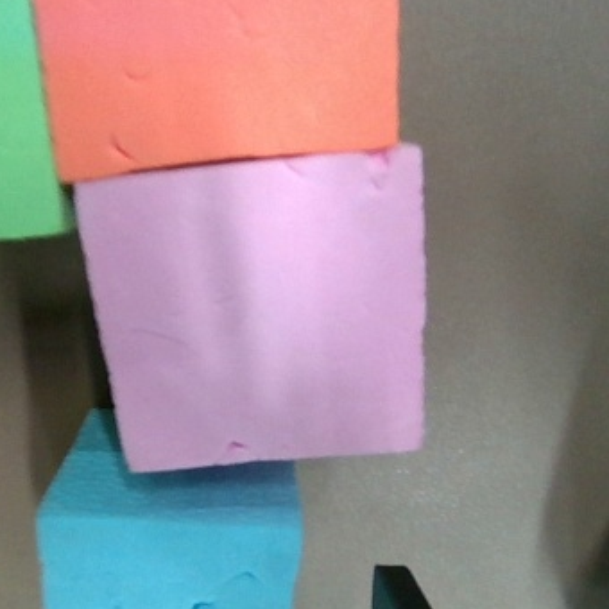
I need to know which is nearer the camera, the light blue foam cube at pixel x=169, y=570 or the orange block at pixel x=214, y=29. the orange block
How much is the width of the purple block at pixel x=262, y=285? 6.1 cm
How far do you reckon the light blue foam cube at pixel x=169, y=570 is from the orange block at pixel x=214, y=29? 10.5 cm
